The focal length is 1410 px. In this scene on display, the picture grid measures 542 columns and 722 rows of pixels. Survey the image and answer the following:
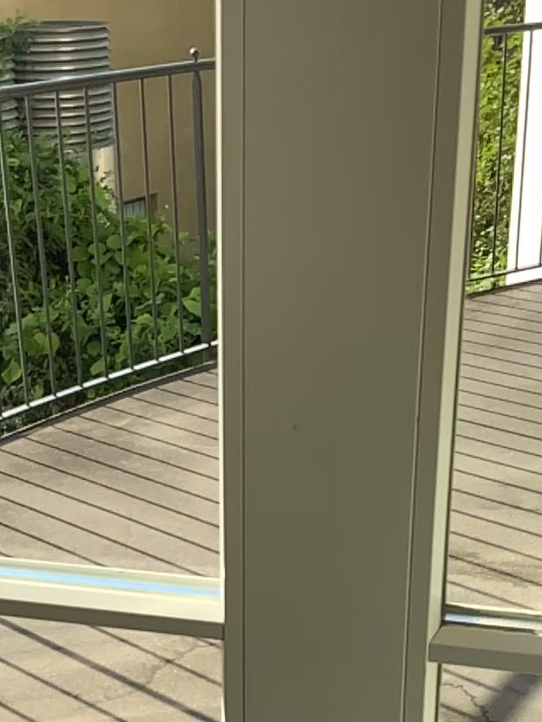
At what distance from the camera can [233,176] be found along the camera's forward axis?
1022 mm

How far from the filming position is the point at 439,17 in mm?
941

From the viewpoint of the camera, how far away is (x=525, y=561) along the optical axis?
7.87 feet

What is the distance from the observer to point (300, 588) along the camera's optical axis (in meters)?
1.08

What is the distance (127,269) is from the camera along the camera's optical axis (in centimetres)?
419

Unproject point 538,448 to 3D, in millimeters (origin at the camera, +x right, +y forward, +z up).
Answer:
(440, 2374, -147)

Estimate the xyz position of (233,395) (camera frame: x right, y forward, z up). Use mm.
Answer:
(-27, 1031, -25)

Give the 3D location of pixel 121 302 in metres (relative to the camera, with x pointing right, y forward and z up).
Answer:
(-0.44, 4.21, 0.17)

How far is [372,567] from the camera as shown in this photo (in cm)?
106

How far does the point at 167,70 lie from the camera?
4240mm

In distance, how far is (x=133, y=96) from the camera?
421 cm

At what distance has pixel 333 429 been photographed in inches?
40.8
